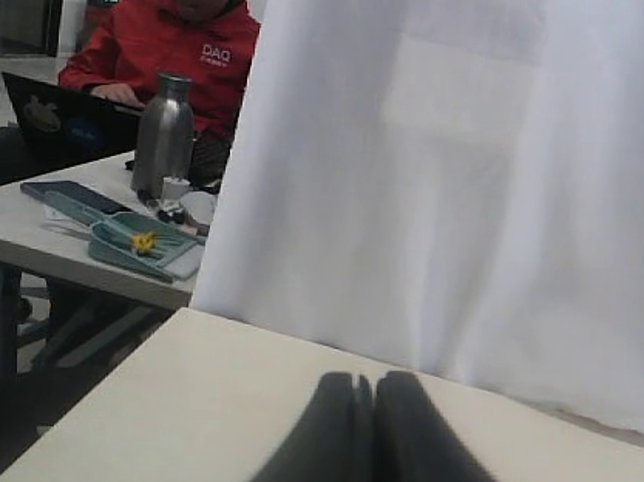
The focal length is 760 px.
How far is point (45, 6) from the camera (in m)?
4.73
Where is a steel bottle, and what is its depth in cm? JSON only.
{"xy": [167, 132], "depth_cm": 99.1}
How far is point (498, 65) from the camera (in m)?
0.59
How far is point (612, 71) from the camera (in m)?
0.58
